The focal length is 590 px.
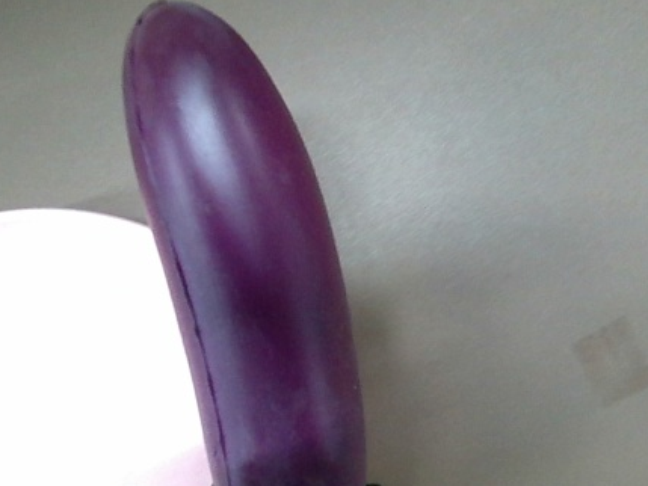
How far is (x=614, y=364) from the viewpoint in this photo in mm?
215

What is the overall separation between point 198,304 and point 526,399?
0.15 meters

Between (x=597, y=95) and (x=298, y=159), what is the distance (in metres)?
0.15

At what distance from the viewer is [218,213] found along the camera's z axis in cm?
10.9

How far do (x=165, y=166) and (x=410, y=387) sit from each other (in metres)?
0.14

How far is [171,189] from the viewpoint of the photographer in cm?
11.1

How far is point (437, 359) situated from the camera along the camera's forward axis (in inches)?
8.53

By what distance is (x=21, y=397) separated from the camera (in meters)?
0.21

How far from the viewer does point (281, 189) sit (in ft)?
0.37

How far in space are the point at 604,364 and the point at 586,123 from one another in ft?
0.30

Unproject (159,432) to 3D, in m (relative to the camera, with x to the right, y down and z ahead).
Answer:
(-0.061, 0.070, 0.211)

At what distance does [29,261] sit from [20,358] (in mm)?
37

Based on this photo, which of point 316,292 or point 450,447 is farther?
point 450,447

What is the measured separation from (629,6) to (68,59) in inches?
8.08

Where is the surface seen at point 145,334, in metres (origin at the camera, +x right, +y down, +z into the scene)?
(-0.064, 0.033, 0.210)

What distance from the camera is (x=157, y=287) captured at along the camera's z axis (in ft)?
0.68

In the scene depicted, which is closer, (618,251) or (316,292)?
(316,292)

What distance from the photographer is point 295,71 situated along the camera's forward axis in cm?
22.0

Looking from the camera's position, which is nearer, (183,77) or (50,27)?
(183,77)

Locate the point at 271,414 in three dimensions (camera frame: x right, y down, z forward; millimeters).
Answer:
(-11, 35, 118)

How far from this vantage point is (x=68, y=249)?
20.4cm
